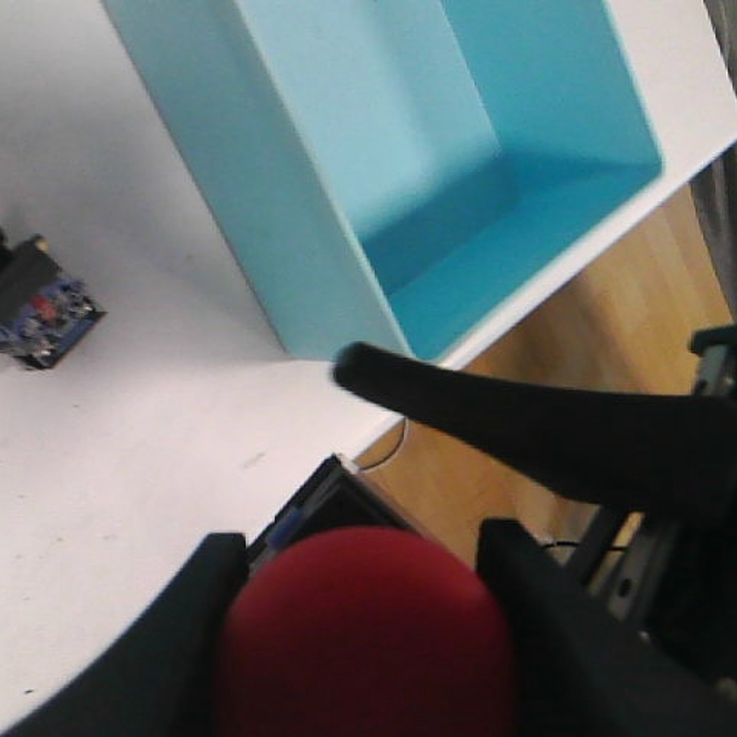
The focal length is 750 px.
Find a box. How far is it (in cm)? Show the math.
Pixel: (395, 157)
Endpoints: (195, 179), (653, 179)
Span in the image = 653 − 195 = 458 px
True span ≈ 25.3 cm
Depth = focal length × true span / span in the image = 750 × 25.3 / 458 = 41.4 cm
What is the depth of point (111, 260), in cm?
34.4
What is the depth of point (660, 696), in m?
0.064
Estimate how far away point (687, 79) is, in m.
0.692
